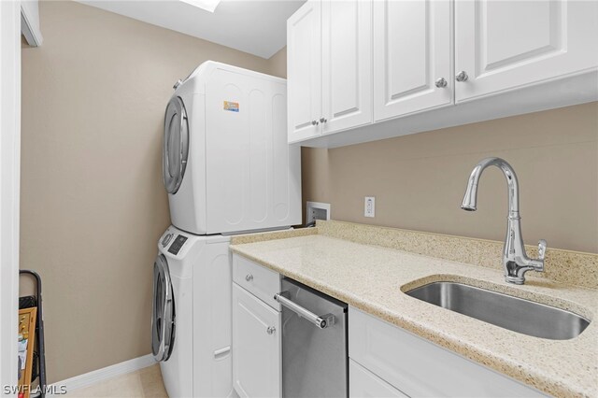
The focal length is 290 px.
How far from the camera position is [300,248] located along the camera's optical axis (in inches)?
63.3

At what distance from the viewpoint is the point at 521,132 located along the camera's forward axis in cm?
112

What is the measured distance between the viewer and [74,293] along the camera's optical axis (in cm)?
192

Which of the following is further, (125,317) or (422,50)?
(125,317)

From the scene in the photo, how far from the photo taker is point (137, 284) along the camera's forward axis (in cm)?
212

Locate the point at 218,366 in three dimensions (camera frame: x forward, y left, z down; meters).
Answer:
(1.63, 0.46, 0.95)

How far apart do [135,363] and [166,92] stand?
2.02m

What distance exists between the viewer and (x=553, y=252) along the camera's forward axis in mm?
1024

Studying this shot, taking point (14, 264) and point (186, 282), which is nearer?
point (14, 264)

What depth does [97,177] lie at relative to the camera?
1.99m

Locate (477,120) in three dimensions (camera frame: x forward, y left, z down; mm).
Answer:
(1240, -768, -335)

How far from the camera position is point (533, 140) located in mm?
1094

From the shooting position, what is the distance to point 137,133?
6.95ft

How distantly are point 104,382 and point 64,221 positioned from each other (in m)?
1.12

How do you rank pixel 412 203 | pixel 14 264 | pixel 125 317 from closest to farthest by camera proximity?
pixel 14 264
pixel 412 203
pixel 125 317

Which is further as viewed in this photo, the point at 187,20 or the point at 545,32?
the point at 187,20

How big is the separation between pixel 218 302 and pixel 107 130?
4.69 feet

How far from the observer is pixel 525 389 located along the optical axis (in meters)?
0.56

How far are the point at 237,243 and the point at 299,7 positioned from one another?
5.38 feet

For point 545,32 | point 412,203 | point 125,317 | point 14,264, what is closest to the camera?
point 545,32

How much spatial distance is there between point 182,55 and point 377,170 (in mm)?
1778

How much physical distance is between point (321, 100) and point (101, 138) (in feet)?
5.13

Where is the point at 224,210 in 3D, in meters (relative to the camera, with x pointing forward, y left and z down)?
(1.71, 0.44, 0.07)
